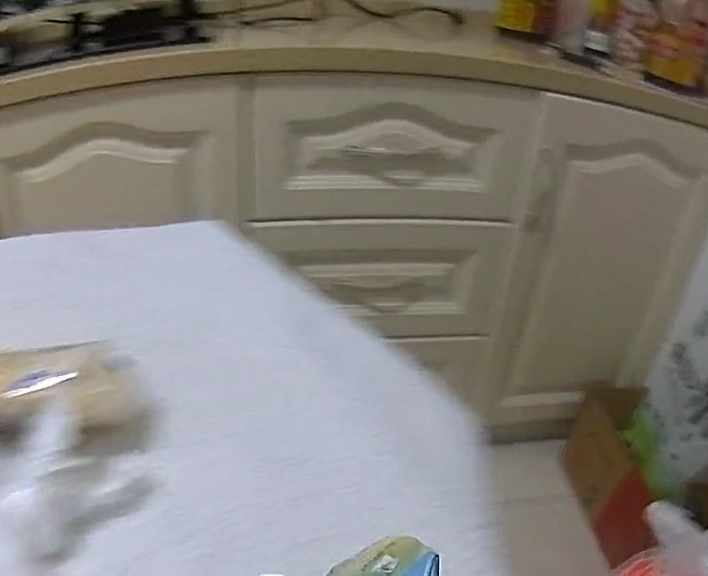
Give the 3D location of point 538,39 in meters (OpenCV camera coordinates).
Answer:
(0.345, -0.505, 1.076)

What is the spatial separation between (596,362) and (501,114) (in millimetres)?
561

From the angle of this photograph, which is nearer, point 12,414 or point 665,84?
point 12,414

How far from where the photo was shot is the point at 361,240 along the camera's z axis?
34.35 inches

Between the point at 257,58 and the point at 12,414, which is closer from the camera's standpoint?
the point at 12,414

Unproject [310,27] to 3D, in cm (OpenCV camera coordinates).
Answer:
(-6.8, -42.6, 90.7)

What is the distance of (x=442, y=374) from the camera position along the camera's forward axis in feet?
3.45

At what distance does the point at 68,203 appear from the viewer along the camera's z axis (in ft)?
2.43

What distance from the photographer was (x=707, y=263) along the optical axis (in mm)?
972

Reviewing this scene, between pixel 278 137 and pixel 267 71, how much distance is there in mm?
92

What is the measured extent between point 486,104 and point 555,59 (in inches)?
8.80

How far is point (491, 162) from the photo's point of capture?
0.84m

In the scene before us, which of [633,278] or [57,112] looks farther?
[633,278]

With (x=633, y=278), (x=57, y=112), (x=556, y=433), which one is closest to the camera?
(x=57, y=112)

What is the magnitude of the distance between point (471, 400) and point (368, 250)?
398mm

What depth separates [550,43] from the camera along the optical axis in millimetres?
1037

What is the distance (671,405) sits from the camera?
914 mm

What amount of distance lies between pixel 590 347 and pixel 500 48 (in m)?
0.57

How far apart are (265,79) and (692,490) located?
2.837ft

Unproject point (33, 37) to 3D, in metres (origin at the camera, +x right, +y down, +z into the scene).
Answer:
(-0.496, -0.433, 0.809)

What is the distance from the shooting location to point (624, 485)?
0.97m

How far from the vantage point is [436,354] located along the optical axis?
3.352 ft

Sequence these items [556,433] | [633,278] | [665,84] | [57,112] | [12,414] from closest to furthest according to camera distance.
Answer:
[12,414]
[57,112]
[665,84]
[633,278]
[556,433]
